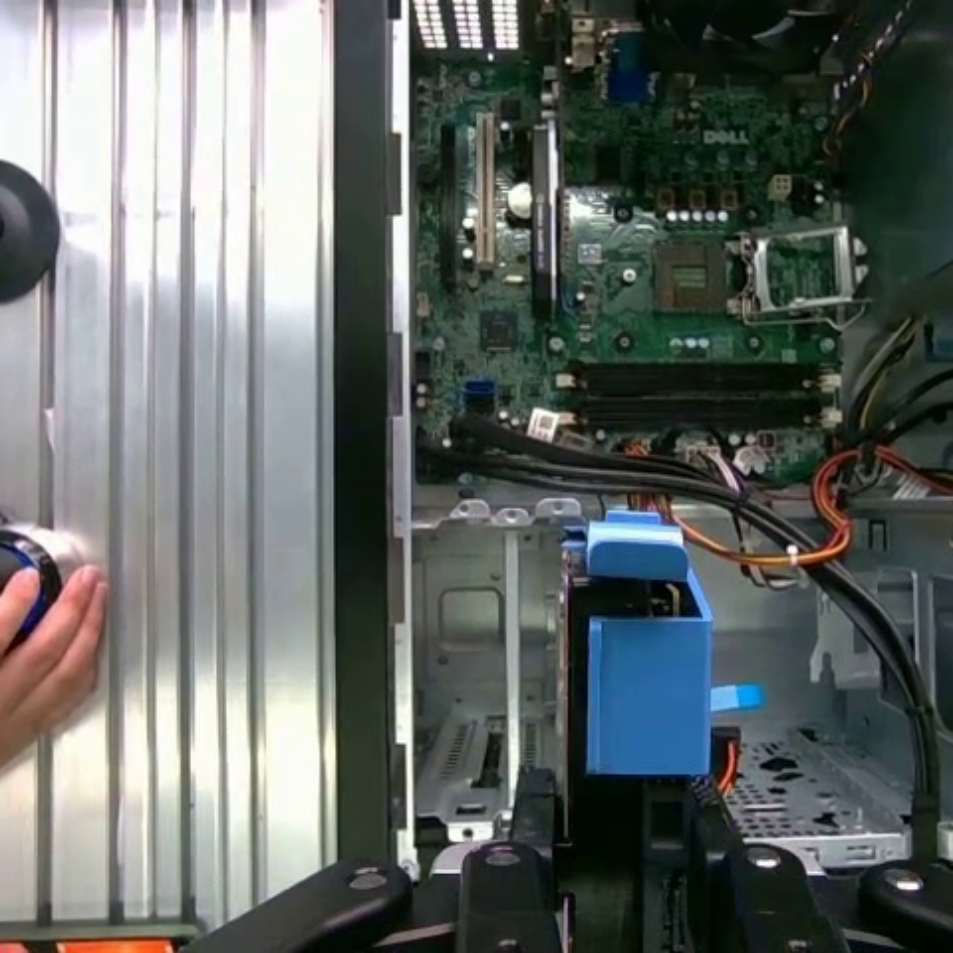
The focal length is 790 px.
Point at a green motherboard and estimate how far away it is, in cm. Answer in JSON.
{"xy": [666, 328], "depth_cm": 44.9}
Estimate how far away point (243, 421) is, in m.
0.453
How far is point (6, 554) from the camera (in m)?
0.415
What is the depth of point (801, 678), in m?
0.464
